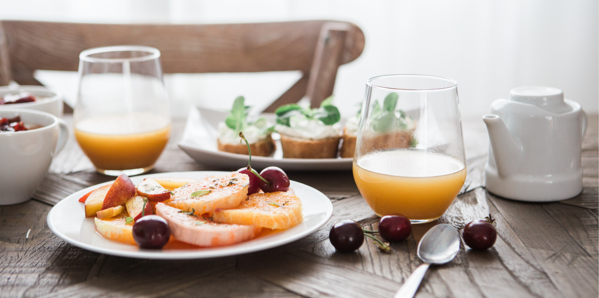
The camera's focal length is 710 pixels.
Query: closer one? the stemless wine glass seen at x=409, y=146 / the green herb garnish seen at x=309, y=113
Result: the stemless wine glass
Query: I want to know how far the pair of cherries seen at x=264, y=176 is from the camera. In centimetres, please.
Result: 52.6 cm
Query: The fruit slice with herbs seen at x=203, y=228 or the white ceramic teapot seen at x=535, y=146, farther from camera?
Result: the white ceramic teapot
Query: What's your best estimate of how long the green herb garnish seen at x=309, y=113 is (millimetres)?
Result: 62 mm
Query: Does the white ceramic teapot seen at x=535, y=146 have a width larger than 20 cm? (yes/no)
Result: no
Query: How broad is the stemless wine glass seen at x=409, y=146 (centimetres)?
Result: 7.6 cm
